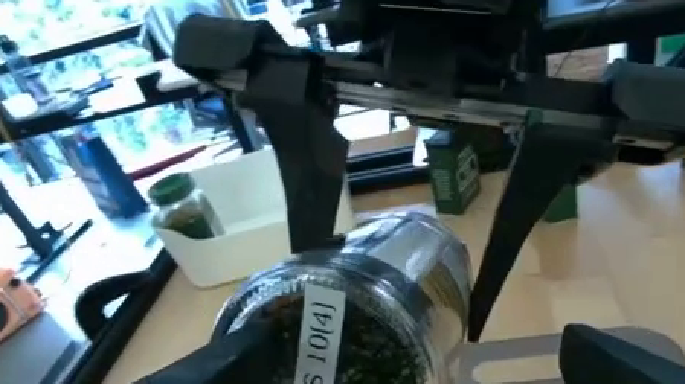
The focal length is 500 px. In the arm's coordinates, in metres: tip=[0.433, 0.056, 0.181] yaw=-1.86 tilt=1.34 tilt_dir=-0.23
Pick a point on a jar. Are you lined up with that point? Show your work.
Jar: pixel (183, 215)
Spot straight below the gripper: (419, 344)
Gap right in the picture ~ -0.221 m
Gap up in the picture ~ 0.330 m
Picture right, in the arm's axes = (cos(yaw), sin(yaw)) = (cos(-1.86), sin(-1.86)) = (-0.285, -0.958)
Picture up, in the arm's axes = (-sin(yaw), cos(yaw)) = (0.958, -0.285)
Move = gap right * picture right + gap up * picture up = -0.221 * (-0.285, -0.958) + 0.330 * (0.958, -0.285) = (0.379, 0.118) m
Target = tip + move = (0.433, 0.056) + (0.379, 0.118) = (0.812, 0.174) m
Distance to move = sqrt(0.379**2 + 0.118**2) = 0.397 m
Lined up (within 0.02 m)? 0.397 >= 0.02, so no
